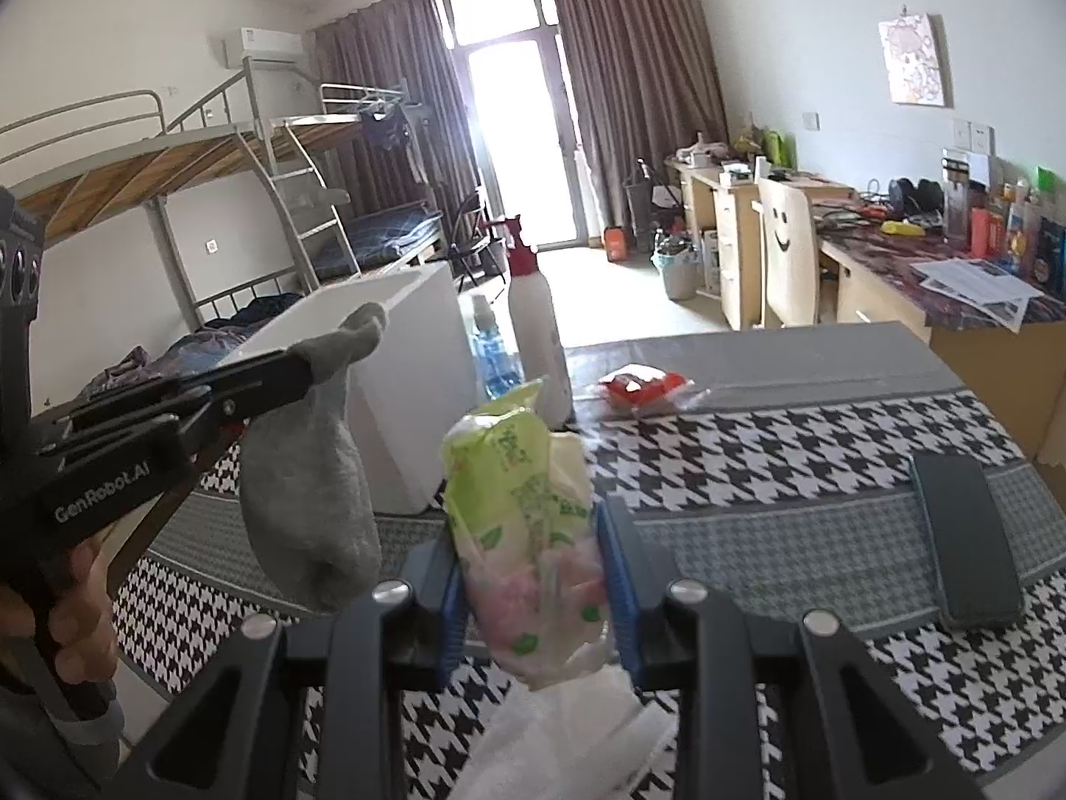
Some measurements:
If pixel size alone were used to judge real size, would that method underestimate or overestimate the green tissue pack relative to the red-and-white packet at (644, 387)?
overestimate
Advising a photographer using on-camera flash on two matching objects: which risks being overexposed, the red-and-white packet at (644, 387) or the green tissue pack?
the green tissue pack
